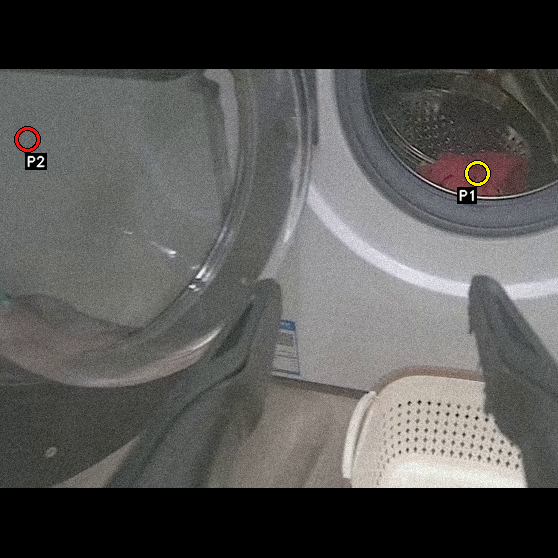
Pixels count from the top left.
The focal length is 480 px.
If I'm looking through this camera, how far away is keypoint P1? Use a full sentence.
In camera coordinates, keypoint P1 has a depth of 50.3 cm.

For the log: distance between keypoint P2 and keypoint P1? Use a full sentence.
The estimated distance from keypoint P1 to keypoint P2 is 41.7 cm.

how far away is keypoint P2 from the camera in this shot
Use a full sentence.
The depth at keypoint P2 is 27.8 cm.

